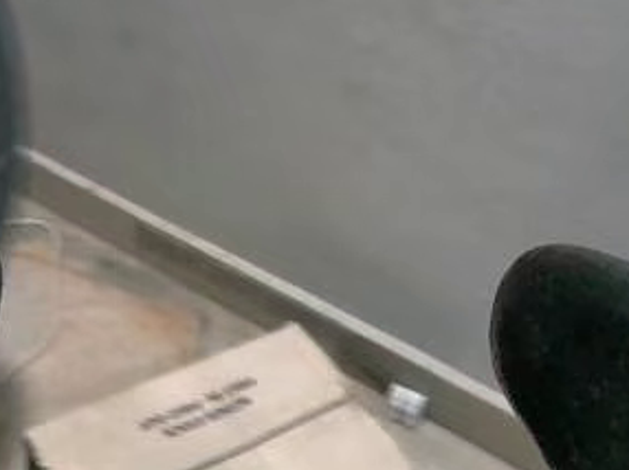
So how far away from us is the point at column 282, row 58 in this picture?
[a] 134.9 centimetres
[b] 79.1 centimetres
[b]
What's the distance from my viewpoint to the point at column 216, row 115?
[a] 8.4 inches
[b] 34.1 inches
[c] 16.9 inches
[b]
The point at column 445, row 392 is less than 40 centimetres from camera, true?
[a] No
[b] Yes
[a]
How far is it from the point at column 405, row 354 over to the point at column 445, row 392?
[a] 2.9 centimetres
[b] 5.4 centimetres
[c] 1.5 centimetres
[b]
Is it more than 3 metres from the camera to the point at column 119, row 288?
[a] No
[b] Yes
[a]
